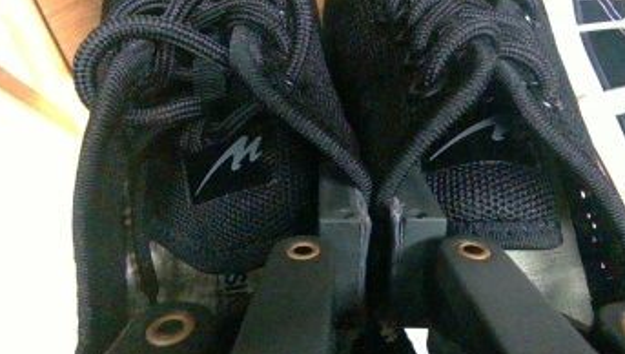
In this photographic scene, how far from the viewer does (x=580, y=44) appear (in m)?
0.195

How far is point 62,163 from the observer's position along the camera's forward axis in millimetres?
215

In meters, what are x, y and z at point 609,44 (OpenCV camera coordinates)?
(0.146, -0.065, 0.187)

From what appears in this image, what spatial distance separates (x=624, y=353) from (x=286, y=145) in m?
0.076

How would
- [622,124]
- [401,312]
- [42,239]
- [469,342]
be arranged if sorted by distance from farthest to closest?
[42,239] > [622,124] > [401,312] > [469,342]

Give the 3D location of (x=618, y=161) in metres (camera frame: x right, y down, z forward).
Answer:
(0.147, -0.007, 0.183)

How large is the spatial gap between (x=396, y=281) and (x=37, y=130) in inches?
8.82

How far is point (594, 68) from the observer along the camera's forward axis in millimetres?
189

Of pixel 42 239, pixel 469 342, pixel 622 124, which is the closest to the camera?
pixel 469 342

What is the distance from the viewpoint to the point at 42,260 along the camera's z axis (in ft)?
0.659

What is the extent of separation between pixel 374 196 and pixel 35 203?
20.0cm

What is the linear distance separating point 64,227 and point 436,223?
198mm

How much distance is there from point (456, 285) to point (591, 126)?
17.9 centimetres

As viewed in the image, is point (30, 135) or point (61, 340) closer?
point (61, 340)

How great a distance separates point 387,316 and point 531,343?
0.118 ft

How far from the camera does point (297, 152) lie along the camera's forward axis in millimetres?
100

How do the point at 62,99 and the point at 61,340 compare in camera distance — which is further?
the point at 62,99

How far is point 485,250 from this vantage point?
72 mm

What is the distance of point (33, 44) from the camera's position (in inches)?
8.94

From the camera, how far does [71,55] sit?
0.226 meters

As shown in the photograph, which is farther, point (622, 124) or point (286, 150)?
point (622, 124)

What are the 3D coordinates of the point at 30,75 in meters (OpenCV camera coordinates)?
(-0.159, -0.057, 0.227)

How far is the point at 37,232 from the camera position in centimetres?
20.5
